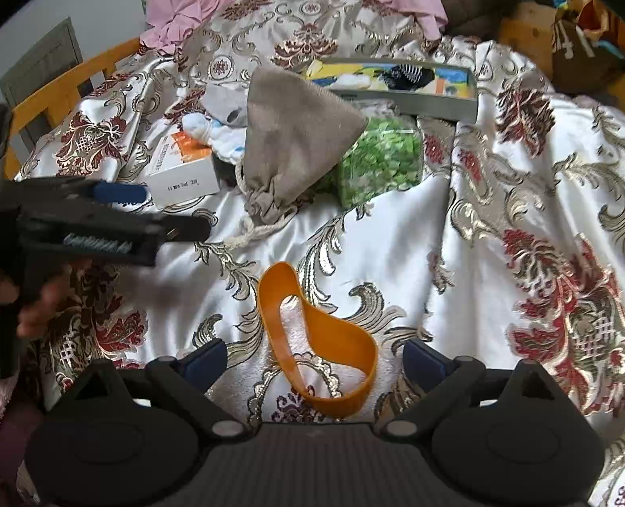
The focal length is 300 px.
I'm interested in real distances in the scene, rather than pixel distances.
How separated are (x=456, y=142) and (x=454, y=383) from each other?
30.2cm

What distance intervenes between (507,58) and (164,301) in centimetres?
67.9

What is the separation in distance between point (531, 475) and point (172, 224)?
0.628ft

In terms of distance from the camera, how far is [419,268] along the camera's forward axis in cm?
22.5

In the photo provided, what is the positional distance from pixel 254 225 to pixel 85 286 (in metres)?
0.173

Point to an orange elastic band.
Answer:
[320,353]

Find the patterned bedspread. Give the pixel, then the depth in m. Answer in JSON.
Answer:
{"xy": [492, 233], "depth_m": 0.230}

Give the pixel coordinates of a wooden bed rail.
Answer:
(64, 93)

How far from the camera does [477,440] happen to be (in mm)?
44

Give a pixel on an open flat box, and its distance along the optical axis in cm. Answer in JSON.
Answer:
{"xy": [400, 85], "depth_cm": 40.2}

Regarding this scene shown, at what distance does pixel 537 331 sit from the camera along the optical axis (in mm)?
160

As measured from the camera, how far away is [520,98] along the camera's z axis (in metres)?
0.319

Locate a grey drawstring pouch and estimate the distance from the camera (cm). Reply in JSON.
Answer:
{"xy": [296, 141], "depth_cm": 24.0}

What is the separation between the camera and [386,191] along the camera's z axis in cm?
27.8

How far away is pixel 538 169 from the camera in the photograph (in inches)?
11.10

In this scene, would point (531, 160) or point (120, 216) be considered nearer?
point (120, 216)

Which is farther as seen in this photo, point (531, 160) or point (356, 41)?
point (356, 41)

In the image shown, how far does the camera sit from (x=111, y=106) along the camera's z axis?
1.291 feet

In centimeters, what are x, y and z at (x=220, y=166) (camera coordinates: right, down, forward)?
(-10.2, -9.7, 31.1)

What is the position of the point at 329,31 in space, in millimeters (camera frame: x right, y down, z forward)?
(39, -543, 574)

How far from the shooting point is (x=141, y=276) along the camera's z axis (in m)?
0.224

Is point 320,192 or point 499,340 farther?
point 320,192
